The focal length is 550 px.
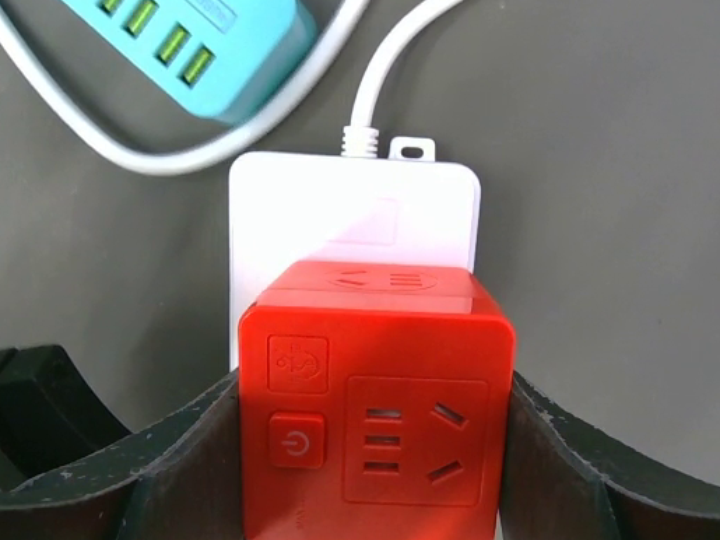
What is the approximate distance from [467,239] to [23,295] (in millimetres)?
177

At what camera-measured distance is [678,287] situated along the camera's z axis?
0.642 ft

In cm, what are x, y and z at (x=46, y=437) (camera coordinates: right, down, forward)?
(-8.8, 4.7, 15.5)

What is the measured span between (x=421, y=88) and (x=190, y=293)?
11.5cm

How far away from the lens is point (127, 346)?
0.22 meters

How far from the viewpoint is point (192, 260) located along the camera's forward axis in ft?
0.70

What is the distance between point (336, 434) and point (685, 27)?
0.578 feet

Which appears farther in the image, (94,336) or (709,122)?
(94,336)

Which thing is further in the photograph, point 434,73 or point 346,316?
point 434,73

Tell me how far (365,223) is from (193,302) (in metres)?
0.09

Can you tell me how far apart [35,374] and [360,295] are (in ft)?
0.31

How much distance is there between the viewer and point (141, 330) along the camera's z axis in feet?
0.72

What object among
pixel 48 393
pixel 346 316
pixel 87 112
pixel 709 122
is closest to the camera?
pixel 346 316

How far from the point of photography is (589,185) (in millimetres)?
193

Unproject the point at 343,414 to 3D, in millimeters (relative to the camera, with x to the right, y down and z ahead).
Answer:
(-4, 31, 117)

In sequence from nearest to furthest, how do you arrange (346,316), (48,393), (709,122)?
(346,316) < (48,393) < (709,122)

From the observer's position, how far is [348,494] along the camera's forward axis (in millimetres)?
121

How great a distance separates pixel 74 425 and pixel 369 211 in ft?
0.34

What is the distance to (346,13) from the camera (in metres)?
0.19

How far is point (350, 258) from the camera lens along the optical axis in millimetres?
171

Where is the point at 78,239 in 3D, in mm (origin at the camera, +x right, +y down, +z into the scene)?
(-108, -11, 216)

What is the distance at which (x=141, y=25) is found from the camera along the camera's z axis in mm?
171

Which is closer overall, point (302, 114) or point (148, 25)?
point (148, 25)
